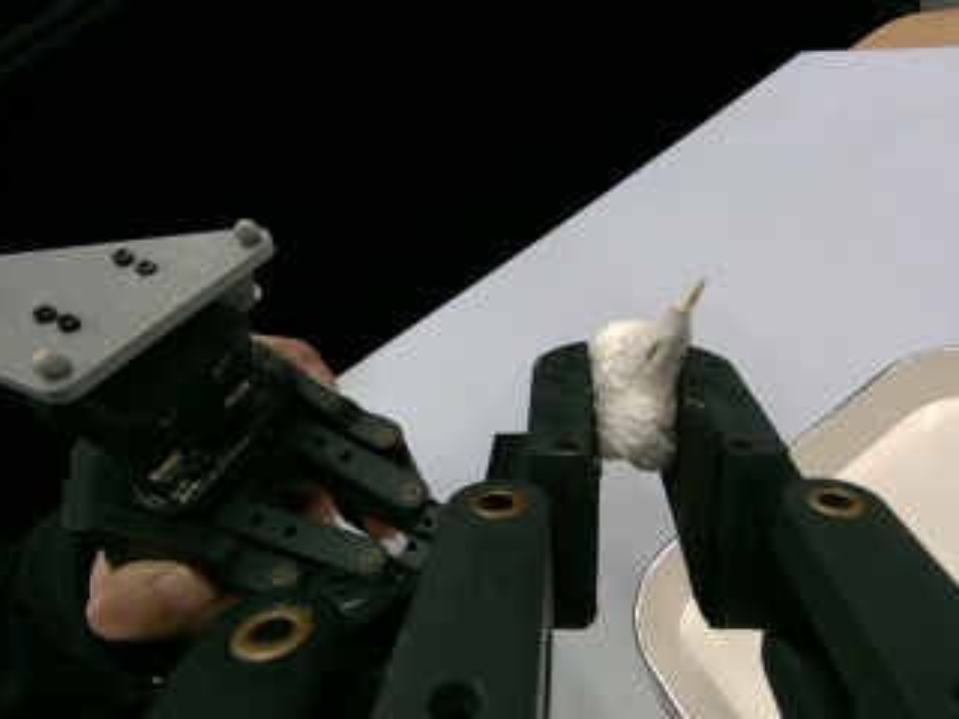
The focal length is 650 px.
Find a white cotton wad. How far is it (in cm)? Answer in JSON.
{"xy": [636, 349], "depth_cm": 9.7}
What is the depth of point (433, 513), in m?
0.18
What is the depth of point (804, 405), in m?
0.26
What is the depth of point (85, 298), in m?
0.14
